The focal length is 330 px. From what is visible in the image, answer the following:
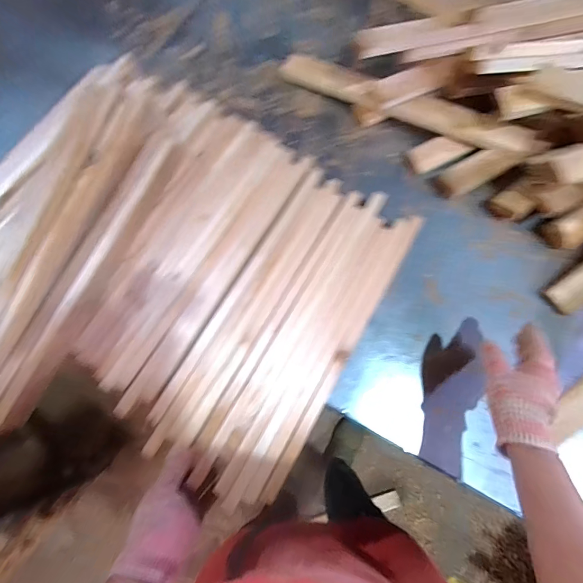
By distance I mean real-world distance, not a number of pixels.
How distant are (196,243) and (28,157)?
338 millimetres

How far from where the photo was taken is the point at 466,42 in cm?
58.2

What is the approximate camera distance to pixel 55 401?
1123 millimetres

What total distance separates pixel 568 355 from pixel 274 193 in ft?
1.959

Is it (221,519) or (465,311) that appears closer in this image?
(221,519)

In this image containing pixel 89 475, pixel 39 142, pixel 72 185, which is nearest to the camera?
pixel 72 185

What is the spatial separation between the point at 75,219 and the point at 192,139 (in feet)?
0.787

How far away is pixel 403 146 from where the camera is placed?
2.132 feet

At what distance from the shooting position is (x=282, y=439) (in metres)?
0.471

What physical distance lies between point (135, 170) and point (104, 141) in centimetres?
8.5

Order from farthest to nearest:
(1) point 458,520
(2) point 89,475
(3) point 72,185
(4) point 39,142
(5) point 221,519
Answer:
(1) point 458,520, (2) point 89,475, (4) point 39,142, (3) point 72,185, (5) point 221,519

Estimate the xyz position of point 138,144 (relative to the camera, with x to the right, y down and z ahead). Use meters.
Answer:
(-0.264, -0.254, 0.563)

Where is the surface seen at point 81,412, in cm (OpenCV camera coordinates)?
(-66.4, 38.3, 103.0)

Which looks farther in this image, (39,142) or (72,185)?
(39,142)

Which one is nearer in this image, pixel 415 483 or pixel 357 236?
pixel 357 236

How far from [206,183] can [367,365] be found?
0.426 metres

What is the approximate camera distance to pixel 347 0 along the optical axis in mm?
768

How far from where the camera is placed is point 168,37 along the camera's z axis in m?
0.736

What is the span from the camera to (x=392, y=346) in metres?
0.561

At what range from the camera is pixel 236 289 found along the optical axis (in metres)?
0.529

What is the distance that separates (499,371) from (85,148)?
2.319ft

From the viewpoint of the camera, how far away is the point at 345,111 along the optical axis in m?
0.685

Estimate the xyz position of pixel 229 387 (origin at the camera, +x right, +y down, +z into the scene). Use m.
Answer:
(-0.092, 0.143, 0.484)
